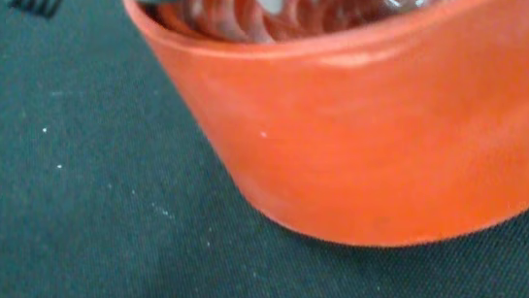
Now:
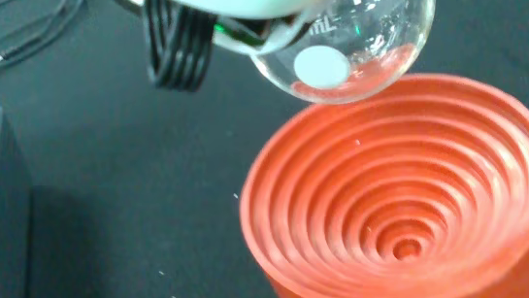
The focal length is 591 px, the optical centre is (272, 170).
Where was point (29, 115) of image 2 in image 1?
out of view
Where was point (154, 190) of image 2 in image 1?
[44, 21]
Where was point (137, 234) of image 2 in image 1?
[14, 79]
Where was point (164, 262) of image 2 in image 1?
[48, 115]
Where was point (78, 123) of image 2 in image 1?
out of view
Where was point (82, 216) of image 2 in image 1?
out of view
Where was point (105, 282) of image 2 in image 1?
out of view
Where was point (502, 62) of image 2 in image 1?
out of view
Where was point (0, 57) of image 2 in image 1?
out of view
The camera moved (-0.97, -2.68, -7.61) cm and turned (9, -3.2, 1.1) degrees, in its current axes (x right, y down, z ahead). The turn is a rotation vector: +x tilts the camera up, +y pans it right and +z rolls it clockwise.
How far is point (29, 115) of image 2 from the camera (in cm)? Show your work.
Same point in image 1: out of view, so can't triangulate
Depth ≈ 38.8 cm
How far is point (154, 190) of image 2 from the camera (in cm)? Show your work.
Same point in image 1: (44, 21)
Lens distortion: small
Corrected for the turn = (44, 21) rotated by (-9, 3.2, -1.1) degrees = (85, 123)
Parallax in x = 85 − 154 = -69 px
Pixels from centre = 85 − 272 = -187 px
Depth = (focal length × move right − pixels from centre × move ahead) ÷ parallax = (591 × (-0.97) − (-187) × (-7.61)) ÷ (-69) = (-573.27 − 1423.07) ÷ (-69) = -1996.34 ÷ (-69) = 28.9 cm
